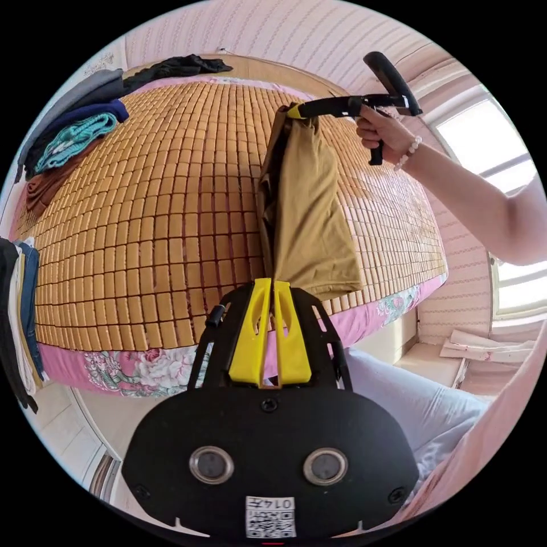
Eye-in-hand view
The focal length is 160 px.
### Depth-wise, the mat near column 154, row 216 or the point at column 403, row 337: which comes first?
mat near column 154, row 216

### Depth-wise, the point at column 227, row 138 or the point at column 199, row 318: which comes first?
point at column 199, row 318

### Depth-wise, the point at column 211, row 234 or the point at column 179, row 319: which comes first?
point at column 179, row 319

